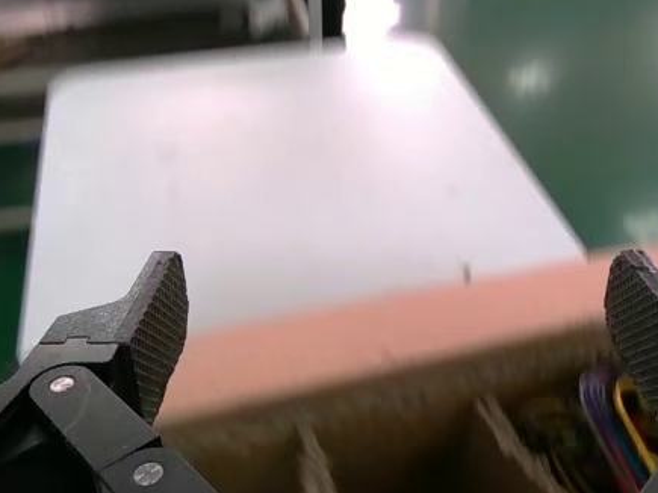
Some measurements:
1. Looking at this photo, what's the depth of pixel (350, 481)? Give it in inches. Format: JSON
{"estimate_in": 12.1}
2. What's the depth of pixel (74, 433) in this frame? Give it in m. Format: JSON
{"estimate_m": 0.089}
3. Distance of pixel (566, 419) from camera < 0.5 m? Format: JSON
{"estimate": true}
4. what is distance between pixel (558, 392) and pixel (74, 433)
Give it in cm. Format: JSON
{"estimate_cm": 26.6}
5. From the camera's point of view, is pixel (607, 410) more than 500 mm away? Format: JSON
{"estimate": false}
